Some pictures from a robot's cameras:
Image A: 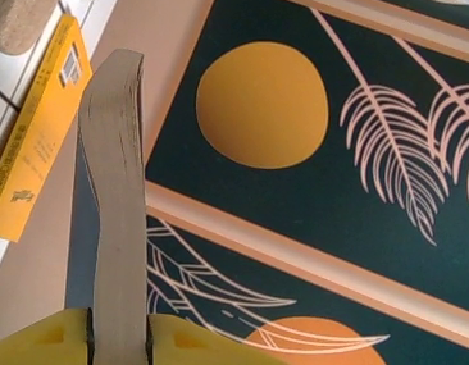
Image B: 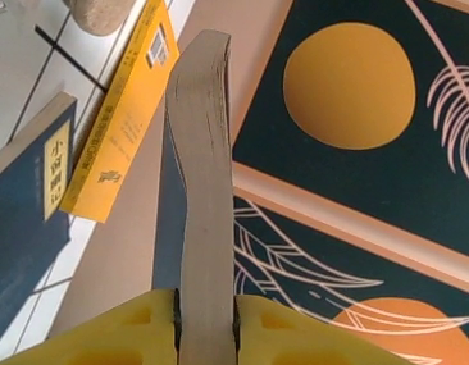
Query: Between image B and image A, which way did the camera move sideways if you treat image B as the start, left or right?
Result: Right
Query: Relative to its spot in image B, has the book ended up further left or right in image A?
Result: Left
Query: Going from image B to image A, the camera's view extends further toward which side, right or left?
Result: Right
